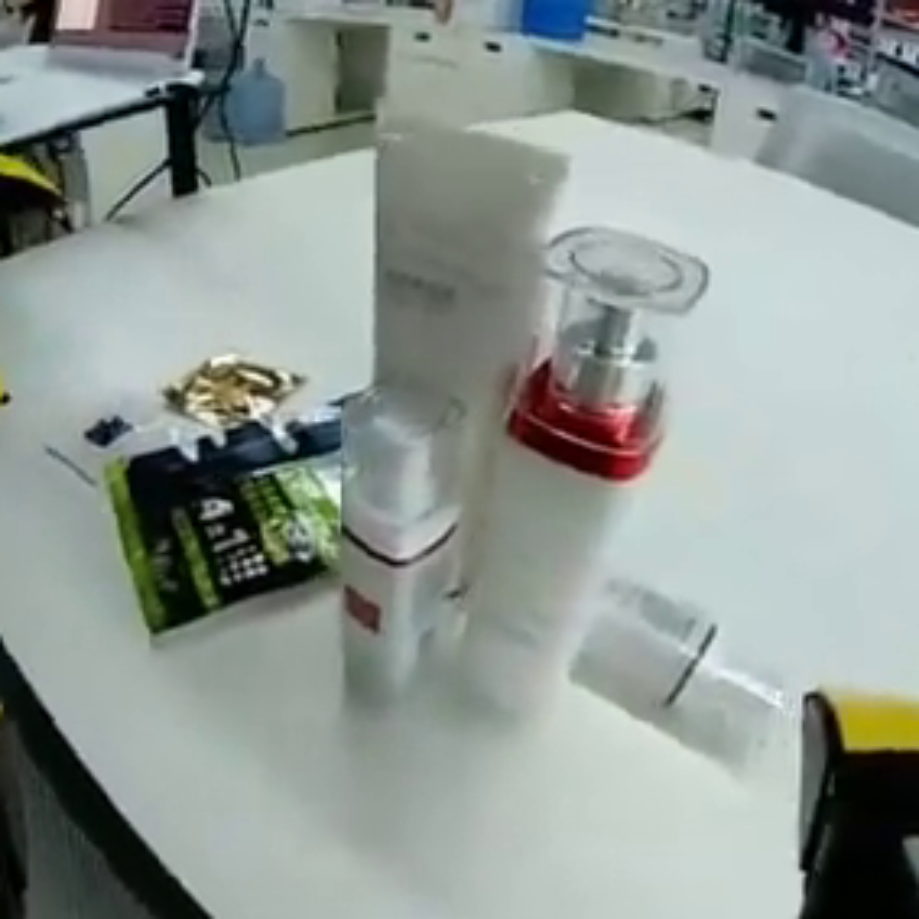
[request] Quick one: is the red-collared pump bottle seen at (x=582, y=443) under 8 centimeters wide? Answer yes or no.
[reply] yes
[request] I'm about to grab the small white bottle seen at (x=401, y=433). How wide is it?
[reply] Edge to edge, the small white bottle seen at (x=401, y=433) spans 3 centimeters.
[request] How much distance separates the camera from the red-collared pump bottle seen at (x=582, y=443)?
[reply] In camera coordinates, the red-collared pump bottle seen at (x=582, y=443) has a depth of 16 centimeters.
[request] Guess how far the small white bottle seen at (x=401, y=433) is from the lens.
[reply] Judging by eye, the small white bottle seen at (x=401, y=433) is 17 centimeters from the camera.
